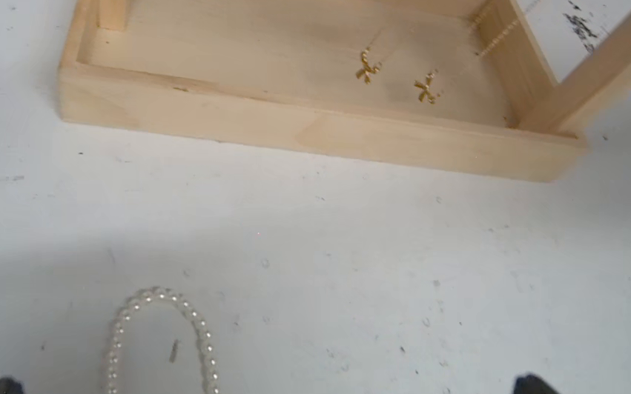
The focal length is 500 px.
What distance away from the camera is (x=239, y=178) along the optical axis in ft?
0.87

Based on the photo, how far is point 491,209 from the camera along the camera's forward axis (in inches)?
12.53

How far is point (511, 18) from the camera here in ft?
1.27

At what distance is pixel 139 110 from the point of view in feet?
0.81

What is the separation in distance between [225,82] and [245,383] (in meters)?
0.15

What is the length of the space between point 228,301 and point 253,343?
0.066 feet

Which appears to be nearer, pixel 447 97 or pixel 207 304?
pixel 207 304

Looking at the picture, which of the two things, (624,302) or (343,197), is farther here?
(624,302)

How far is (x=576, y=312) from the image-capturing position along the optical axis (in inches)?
11.88

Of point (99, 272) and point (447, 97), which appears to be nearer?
point (99, 272)

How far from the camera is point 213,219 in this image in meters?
0.25

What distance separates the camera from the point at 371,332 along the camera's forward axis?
252mm

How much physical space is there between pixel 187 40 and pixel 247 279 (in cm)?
14.6

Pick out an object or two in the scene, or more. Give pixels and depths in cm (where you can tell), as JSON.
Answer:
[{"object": "pearl necklace", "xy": [159, 295]}, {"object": "worktop", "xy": [557, 336], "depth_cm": 29.0}]

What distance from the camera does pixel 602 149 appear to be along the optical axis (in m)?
0.38

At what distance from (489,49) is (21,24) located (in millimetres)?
331

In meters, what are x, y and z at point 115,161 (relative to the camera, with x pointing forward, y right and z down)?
(0.245, -0.102, -0.017)

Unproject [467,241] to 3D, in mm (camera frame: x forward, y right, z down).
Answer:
(300, 84, 21)
